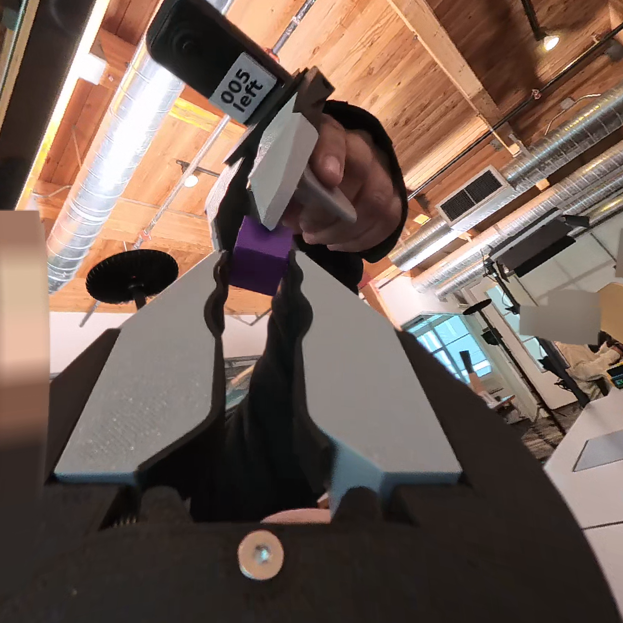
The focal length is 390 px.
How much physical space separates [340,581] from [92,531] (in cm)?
3.5

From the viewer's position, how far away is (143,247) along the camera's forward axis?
11.089 ft

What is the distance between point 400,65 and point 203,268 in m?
3.825

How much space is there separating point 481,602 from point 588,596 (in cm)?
1.7

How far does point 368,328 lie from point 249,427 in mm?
289

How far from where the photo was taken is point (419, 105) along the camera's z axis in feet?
12.445

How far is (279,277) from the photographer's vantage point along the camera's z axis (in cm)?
14.4

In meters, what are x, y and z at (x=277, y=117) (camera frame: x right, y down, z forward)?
(-0.020, -0.105, 0.201)

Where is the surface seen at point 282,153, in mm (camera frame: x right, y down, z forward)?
(-13, -66, 157)

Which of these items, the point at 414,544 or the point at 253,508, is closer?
the point at 414,544

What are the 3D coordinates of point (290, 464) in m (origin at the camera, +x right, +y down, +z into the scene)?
(-0.021, 0.131, 0.343)

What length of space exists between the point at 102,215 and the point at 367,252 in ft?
7.854

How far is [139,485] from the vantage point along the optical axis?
61mm

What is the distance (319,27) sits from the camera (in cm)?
259.2

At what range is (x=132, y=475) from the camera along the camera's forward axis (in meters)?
0.061

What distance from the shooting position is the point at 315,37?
2644 mm

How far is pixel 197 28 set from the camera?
20.8 cm

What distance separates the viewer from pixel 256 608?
1.83 inches

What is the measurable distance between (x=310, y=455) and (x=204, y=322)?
0.041 metres
